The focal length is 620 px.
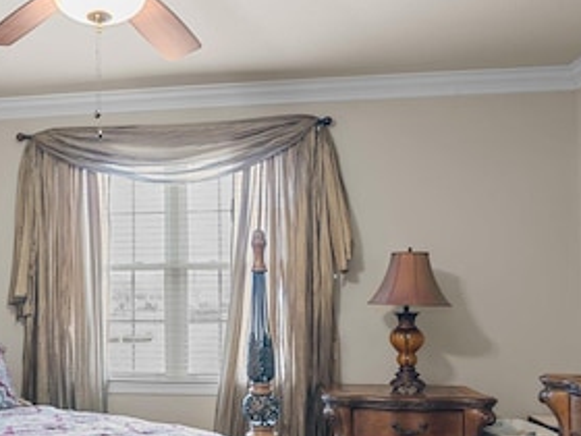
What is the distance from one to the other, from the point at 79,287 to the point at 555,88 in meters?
2.95

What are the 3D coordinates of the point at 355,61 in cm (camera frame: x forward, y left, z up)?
(364, -31, 82)

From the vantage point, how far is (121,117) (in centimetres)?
390

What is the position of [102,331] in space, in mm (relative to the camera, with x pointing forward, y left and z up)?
(3628, 1154, -692)

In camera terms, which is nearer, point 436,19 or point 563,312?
point 436,19

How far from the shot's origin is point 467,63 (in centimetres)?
382

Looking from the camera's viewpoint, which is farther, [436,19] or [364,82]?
[364,82]

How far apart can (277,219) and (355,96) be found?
0.86m

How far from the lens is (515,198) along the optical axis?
3.97 metres

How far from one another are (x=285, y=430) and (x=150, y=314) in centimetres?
109

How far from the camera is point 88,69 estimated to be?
342cm

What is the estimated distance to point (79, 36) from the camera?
2.99m

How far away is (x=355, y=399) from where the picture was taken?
324 cm

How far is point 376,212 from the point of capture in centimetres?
391

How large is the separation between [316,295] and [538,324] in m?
1.27

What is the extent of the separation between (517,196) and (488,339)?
0.84m

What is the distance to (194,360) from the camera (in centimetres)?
377

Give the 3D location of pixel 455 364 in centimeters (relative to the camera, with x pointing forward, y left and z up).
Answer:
(382, -93, -87)

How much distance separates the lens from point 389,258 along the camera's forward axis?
386cm

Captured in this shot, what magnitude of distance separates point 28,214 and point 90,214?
0.40 m

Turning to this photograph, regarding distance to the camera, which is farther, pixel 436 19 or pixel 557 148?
pixel 557 148
